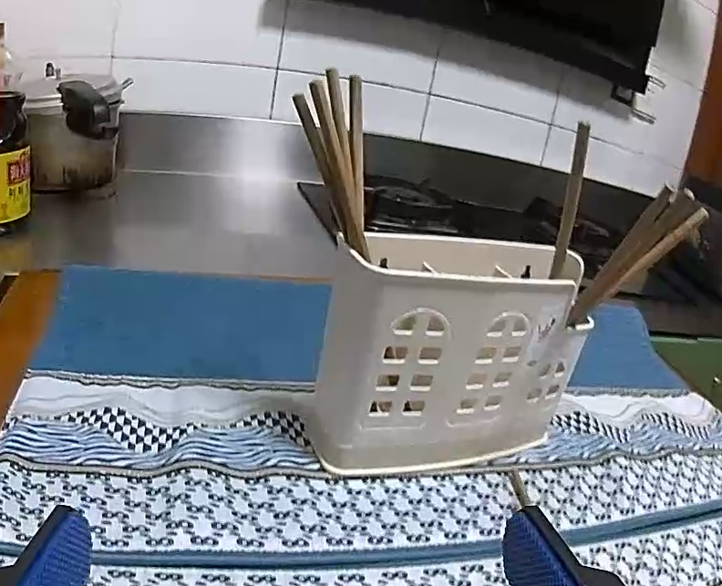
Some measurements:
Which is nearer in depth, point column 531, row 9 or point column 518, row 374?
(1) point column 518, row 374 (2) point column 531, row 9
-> 1
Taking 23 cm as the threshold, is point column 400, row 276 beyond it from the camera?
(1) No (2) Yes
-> 2
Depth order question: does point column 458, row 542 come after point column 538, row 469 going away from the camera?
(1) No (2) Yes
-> 1
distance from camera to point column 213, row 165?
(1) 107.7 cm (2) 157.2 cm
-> 1
